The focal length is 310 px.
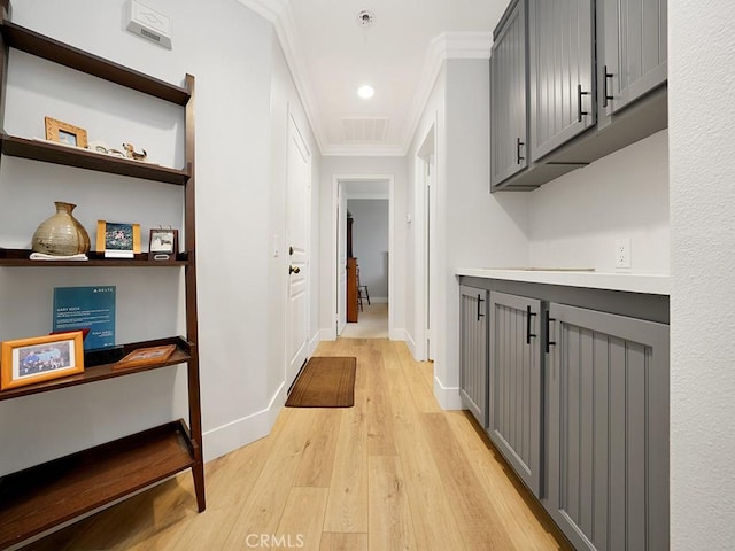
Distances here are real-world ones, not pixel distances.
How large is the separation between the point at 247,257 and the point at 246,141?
622 millimetres

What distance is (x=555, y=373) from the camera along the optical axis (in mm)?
1049

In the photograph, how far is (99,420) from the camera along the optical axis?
123cm

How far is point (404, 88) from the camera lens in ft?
8.93

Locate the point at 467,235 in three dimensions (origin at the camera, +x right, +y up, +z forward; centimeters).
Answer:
(67, 27, 210)

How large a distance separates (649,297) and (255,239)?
163 centimetres

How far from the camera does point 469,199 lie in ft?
6.90

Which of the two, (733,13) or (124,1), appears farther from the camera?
(124,1)

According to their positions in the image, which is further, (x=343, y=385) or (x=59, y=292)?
(x=343, y=385)

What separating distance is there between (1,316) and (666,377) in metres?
1.88

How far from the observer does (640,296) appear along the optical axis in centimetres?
74

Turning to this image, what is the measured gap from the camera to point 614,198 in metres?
1.41

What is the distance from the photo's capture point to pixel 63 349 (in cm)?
102

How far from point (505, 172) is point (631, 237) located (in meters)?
0.74

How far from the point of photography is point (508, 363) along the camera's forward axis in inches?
54.8

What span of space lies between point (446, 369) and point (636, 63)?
5.72 feet

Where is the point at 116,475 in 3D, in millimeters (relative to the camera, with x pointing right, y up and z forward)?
(-878, -701, 1098)

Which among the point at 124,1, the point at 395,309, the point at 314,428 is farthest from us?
the point at 395,309

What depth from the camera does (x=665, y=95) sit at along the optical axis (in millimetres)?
935

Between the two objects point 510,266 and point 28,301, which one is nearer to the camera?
point 28,301

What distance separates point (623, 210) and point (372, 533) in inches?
64.8

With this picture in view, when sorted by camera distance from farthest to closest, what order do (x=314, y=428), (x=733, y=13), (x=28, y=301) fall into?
1. (x=314, y=428)
2. (x=28, y=301)
3. (x=733, y=13)

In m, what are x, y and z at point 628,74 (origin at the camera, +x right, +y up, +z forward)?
(0.86, 0.66, 1.03)
